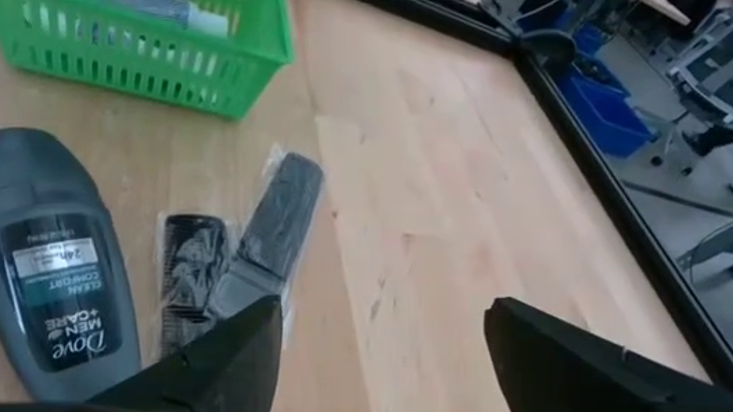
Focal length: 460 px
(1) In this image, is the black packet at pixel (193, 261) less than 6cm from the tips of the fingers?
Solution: nope
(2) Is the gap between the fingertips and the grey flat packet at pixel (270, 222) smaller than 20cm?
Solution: yep
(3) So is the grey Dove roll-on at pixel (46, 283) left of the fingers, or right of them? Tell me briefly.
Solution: Left for the grey Dove roll-on at pixel (46, 283).
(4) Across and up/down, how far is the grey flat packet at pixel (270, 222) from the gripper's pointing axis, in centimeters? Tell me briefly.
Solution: Move 4.7cm left and 2.3cm down.
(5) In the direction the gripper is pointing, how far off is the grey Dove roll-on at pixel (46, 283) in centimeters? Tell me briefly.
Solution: Around 3.9cm to go.
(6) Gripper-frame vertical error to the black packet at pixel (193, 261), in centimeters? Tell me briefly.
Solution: Move the gripper 2.9cm down.
